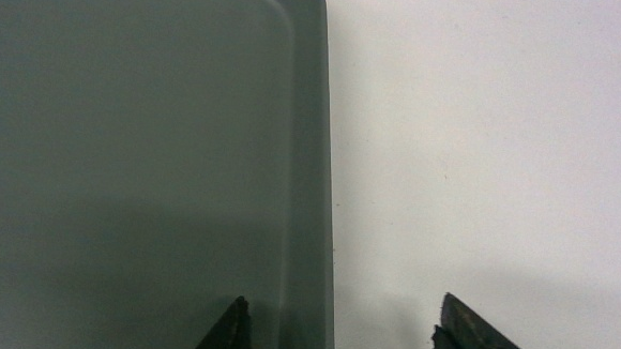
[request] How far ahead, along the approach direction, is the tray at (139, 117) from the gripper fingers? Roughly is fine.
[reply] Approx. 5 centimeters.
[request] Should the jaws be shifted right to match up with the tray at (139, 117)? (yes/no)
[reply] No.
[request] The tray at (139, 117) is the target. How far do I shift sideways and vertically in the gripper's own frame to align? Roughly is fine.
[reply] 6 centimeters left, 3 centimeters up.
